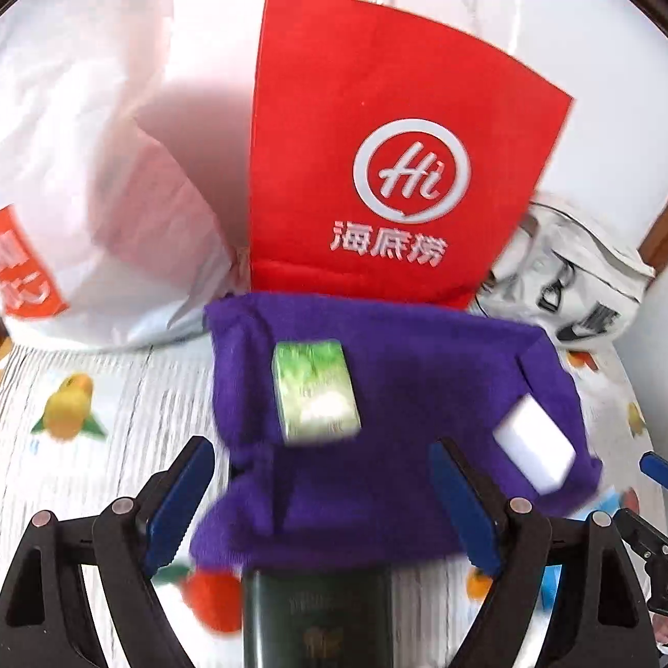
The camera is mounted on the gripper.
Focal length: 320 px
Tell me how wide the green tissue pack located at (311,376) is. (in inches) ~2.2 inches
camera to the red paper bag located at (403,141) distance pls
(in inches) ~6.7 inches
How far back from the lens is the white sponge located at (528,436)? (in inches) ~9.0 inches
